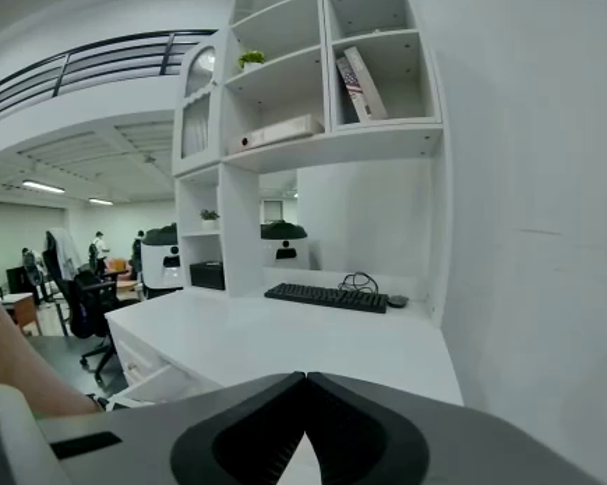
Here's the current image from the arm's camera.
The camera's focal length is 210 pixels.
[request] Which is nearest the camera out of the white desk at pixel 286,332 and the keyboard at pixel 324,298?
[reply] the white desk
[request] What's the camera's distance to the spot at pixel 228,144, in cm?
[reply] approximately 74.0 cm
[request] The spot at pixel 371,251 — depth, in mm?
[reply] approximately 1180 mm
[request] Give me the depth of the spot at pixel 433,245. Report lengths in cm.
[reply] approximately 62.7 cm
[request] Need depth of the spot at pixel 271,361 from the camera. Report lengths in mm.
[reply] approximately 374 mm
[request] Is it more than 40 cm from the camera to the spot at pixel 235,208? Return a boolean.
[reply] true
